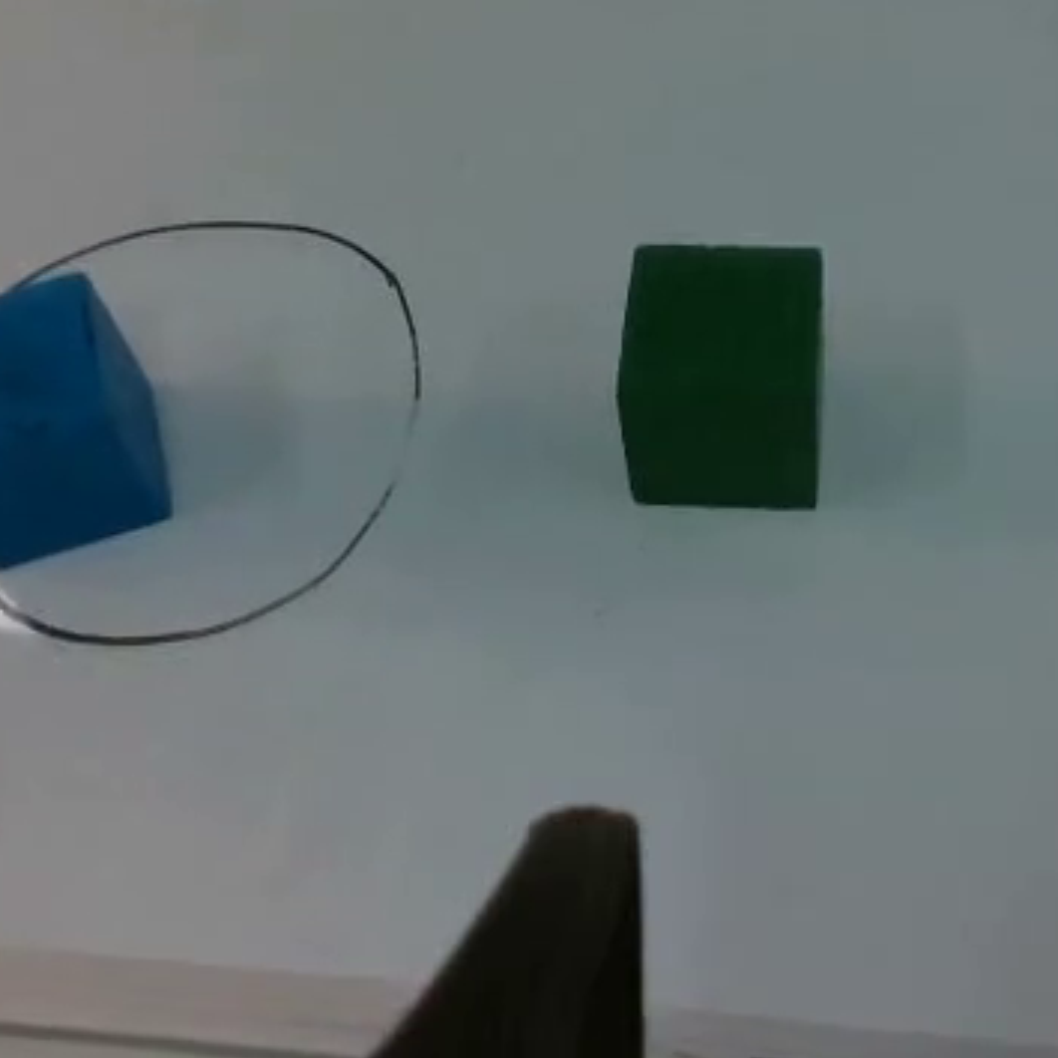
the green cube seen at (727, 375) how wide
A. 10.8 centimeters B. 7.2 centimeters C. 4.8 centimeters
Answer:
C
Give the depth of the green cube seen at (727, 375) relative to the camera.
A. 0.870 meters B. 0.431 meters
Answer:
B
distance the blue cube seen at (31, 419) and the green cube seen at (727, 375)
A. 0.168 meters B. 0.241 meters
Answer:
A
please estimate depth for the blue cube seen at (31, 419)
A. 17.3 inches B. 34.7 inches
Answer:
A
